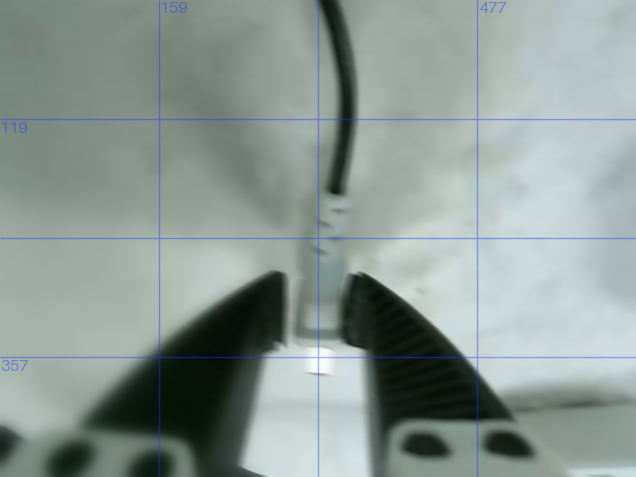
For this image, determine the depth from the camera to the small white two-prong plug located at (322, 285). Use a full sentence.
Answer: The distance between the lens and the small white two-prong plug located at (322, 285) is 126 mm.
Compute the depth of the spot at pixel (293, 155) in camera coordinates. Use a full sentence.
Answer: The depth of the spot at pixel (293, 155) is 116 mm.
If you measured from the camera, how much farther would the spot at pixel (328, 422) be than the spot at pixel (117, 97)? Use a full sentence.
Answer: Relative to the spot at pixel (117, 97), the spot at pixel (328, 422) is further back by 83 mm.
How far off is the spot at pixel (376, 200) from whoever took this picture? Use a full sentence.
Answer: From where the picture was taken, the spot at pixel (376, 200) is about 122 mm away.
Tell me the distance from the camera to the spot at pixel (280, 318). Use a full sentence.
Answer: The depth of the spot at pixel (280, 318) is 127 mm.
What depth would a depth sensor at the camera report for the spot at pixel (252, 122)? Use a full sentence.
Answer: The spot at pixel (252, 122) appears at a camera distance of 111 mm.
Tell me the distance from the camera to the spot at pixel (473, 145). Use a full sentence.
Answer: The camera depth at the spot at pixel (473, 145) is 109 mm.
